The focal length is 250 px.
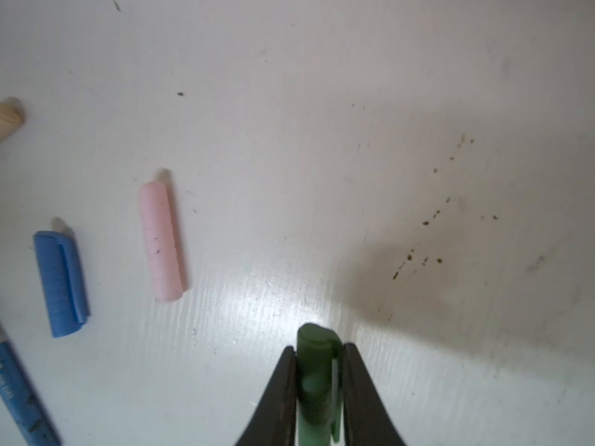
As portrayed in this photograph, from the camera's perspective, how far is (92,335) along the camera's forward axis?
16.5 cm

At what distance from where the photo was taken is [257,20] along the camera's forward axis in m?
0.113

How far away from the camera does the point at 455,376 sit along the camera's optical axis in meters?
0.110

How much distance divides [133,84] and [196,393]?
6.29 inches

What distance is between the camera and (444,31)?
9.4 centimetres

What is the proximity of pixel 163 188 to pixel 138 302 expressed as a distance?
6.6cm

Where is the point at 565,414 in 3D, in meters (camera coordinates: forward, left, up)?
(0.099, -0.115, -0.078)

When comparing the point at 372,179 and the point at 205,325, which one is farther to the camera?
the point at 205,325

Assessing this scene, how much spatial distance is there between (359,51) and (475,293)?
0.362 ft

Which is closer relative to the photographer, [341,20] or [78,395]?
[341,20]

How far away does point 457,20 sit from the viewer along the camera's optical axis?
0.092 metres

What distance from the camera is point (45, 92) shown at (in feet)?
0.493

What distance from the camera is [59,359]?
0.176 metres

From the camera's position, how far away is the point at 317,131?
11.2cm

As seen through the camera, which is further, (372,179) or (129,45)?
(129,45)

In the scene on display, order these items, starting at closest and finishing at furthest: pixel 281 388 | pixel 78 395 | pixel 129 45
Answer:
pixel 281 388 < pixel 129 45 < pixel 78 395

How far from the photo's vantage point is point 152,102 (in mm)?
132

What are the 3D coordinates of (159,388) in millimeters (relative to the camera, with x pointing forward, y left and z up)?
(156, 79, -90)

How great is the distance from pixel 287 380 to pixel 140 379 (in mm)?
129

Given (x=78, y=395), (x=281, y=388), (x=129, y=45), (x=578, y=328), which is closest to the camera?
(x=281, y=388)

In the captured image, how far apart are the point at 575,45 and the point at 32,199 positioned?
27.8cm

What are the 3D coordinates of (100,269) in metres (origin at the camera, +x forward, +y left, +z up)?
(0.157, 0.113, -0.025)

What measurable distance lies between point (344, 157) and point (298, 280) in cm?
5.9
